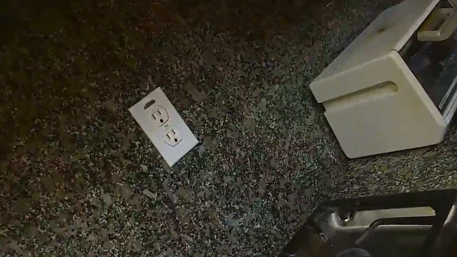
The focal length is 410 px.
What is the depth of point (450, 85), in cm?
69.1
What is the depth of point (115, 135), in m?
0.608
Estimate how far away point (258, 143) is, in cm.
74.0
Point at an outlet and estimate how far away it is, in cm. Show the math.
Position in the image: (156, 114)
Edges: (143, 98), (184, 154)
Size in pixels = sqrt((184 - 143)**2 + (154 - 98)**2) = 69 px
True size ~ 11.1 cm
Depth = focal length * true size / size in pixels = 410 * 11.1 / 69 = 66.0 cm
